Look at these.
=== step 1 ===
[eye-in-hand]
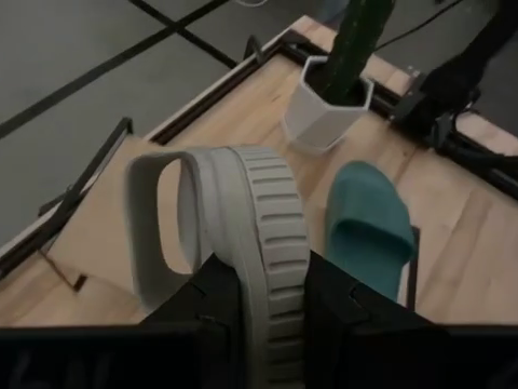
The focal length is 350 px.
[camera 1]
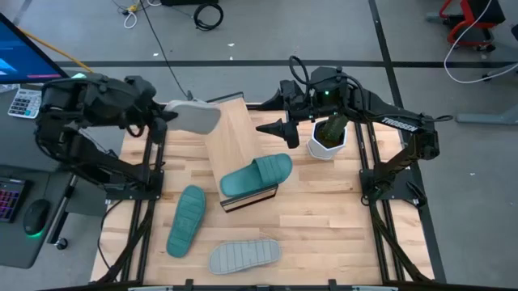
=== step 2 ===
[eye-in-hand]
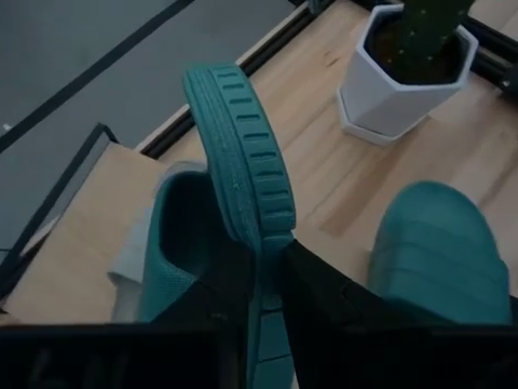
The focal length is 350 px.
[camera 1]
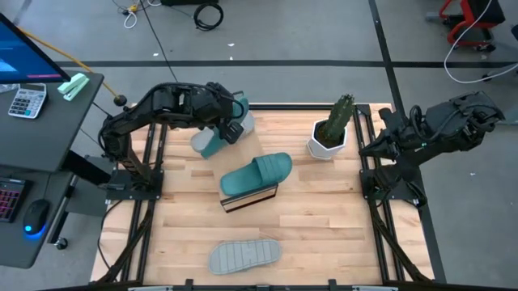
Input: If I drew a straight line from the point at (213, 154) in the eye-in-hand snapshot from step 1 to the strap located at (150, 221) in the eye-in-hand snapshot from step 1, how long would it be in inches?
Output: 3.3 inches
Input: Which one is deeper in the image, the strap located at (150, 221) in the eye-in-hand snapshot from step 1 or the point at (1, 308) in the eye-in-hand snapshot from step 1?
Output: The point at (1, 308) in the eye-in-hand snapshot from step 1
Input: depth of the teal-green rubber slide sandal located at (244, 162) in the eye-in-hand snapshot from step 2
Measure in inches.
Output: 3.9 inches
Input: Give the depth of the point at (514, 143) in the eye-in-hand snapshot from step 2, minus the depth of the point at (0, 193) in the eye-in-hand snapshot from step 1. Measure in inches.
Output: -32.1 inches
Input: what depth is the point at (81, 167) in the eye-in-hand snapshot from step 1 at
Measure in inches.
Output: 59.3 inches
